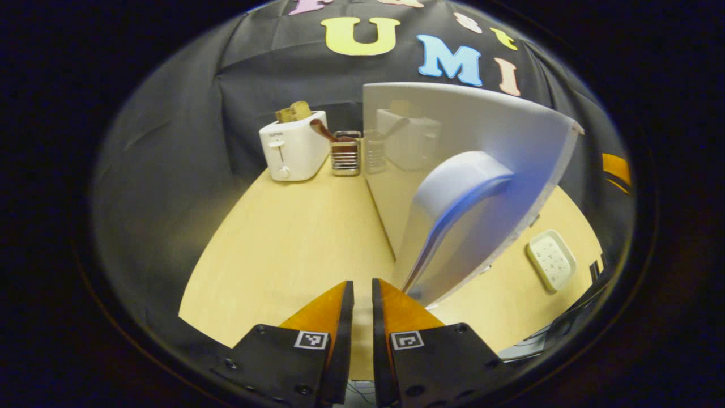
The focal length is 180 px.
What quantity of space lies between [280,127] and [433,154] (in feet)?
1.22

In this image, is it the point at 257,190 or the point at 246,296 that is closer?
the point at 246,296

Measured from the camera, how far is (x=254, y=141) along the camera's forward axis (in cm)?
67.4

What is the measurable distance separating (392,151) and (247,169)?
831 mm

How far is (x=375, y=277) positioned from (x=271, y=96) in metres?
0.83

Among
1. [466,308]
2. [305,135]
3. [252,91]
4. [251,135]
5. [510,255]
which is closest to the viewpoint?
[466,308]

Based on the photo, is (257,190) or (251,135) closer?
(257,190)

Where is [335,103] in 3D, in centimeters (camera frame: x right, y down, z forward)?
(-11.1, -49.7, 63.7)

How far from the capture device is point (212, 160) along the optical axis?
0.52 m

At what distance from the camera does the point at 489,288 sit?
206mm

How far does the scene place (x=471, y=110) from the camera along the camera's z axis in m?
0.07

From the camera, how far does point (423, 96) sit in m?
0.11

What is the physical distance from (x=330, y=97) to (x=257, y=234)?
26.22 inches

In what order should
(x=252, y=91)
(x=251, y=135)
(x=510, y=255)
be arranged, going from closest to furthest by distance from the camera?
(x=510, y=255)
(x=252, y=91)
(x=251, y=135)

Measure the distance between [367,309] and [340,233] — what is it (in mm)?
155

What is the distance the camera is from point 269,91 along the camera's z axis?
21.22 inches

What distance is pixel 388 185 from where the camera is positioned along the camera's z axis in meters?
0.24

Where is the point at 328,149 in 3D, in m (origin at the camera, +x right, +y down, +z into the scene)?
(-0.103, -0.203, 0.529)

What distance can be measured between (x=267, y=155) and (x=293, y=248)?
277 mm

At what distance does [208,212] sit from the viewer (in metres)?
0.52

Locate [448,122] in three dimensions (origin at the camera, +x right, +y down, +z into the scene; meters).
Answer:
(0.054, -0.060, 0.091)

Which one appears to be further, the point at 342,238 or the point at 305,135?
the point at 305,135

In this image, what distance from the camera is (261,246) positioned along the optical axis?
0.921 feet
